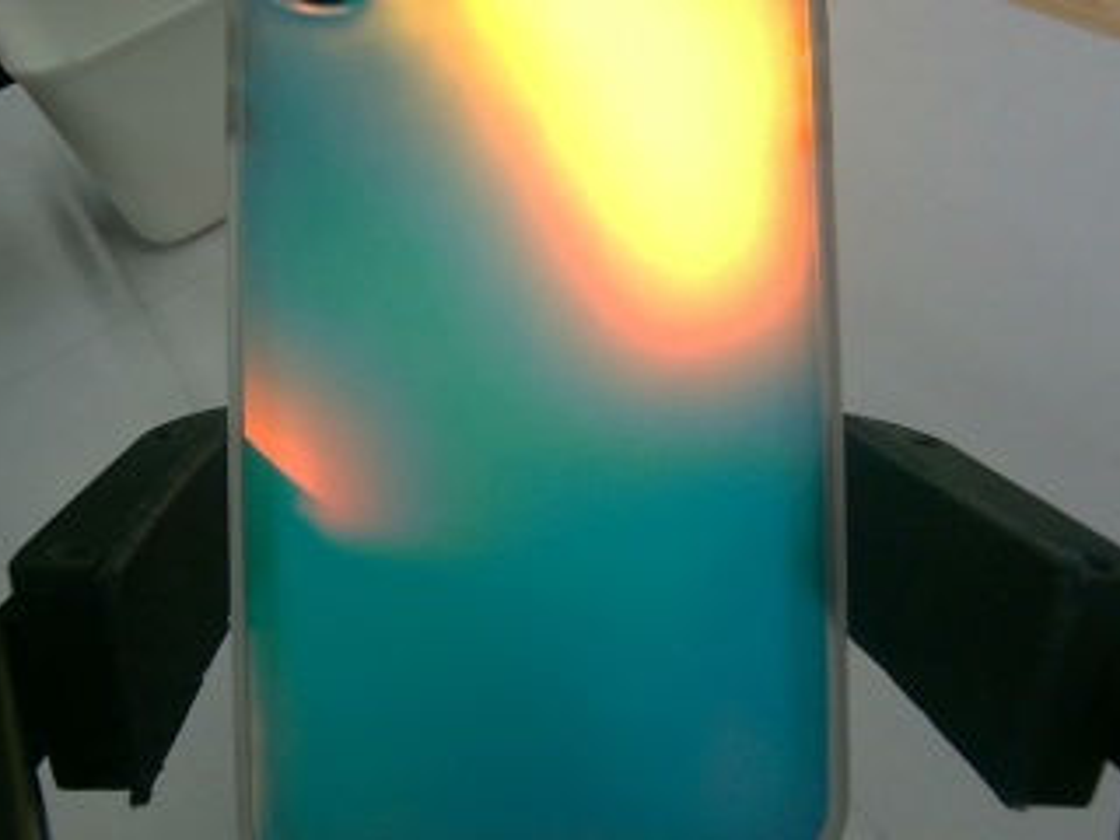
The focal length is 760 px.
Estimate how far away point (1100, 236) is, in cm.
25.8
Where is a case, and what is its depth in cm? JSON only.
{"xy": [544, 435], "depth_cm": 8.0}
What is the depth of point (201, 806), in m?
0.210
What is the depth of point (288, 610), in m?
0.077
